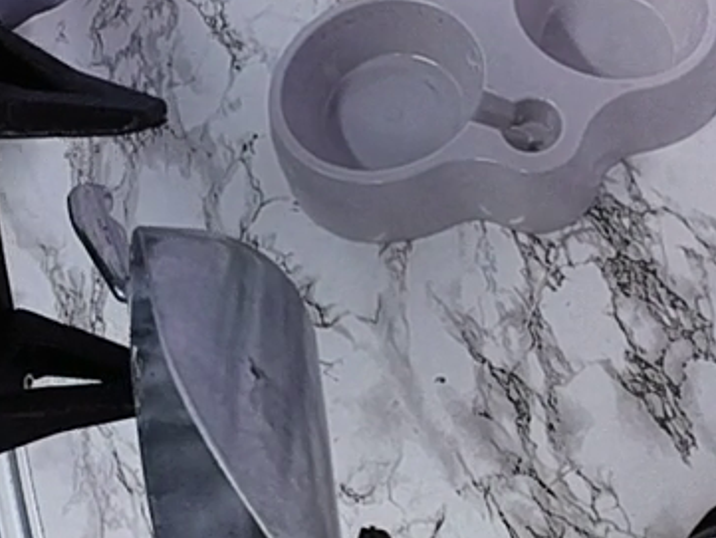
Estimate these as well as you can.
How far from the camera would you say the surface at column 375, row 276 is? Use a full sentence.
From the lens, the surface at column 375, row 276 is about 0.406 metres away.
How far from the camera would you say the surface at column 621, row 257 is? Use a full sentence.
From the lens, the surface at column 621, row 257 is about 0.373 metres away.
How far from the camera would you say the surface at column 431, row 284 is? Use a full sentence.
From the lens, the surface at column 431, row 284 is about 0.395 metres away.
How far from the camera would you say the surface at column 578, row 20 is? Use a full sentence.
From the lens, the surface at column 578, row 20 is about 0.423 metres away.
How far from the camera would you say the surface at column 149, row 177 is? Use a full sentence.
From the lens, the surface at column 149, row 177 is about 0.471 metres away.
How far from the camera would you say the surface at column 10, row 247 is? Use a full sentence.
From the lens, the surface at column 10, row 247 is about 0.484 metres away.
